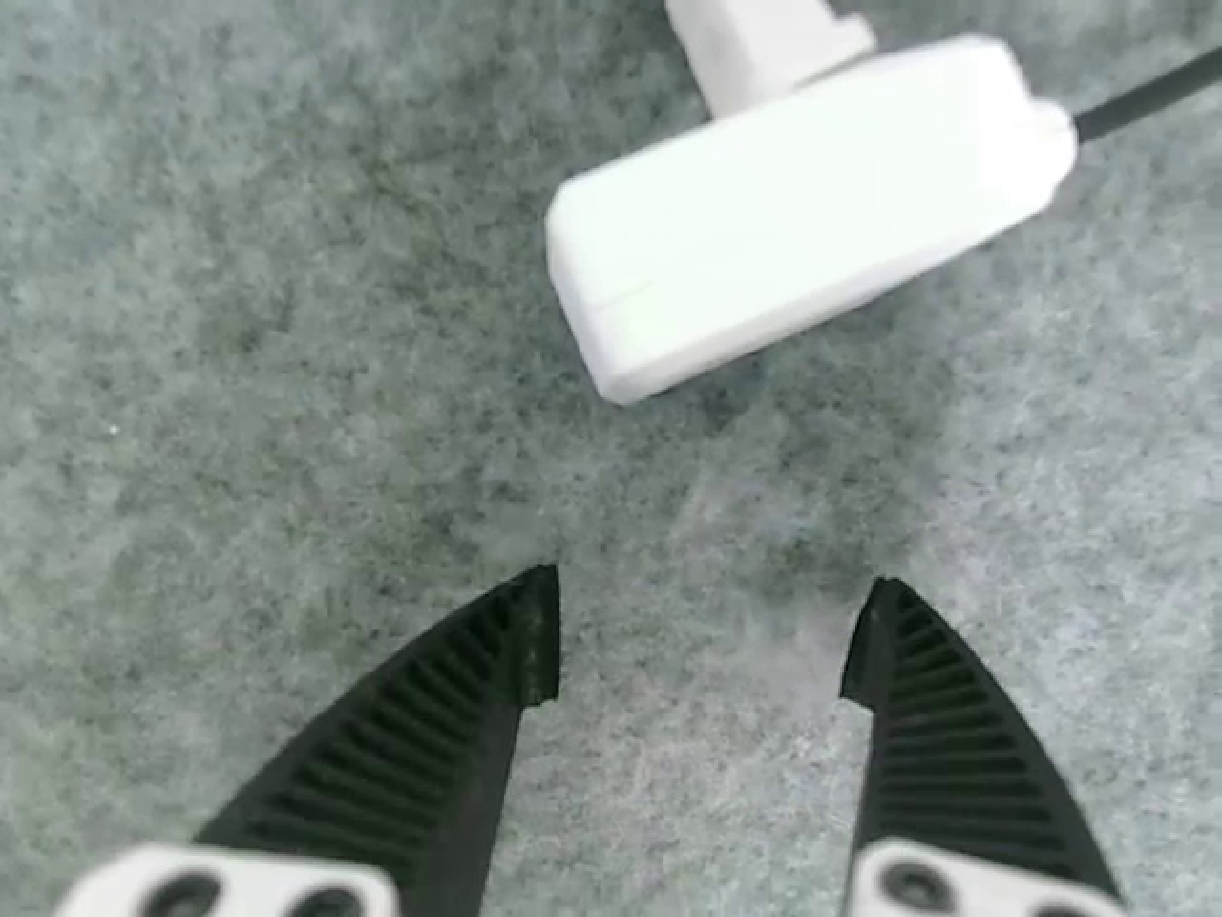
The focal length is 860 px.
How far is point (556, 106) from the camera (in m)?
0.110
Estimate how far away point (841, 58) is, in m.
0.086
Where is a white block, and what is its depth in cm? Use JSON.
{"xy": [800, 201], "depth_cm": 8.2}
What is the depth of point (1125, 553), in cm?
12.9
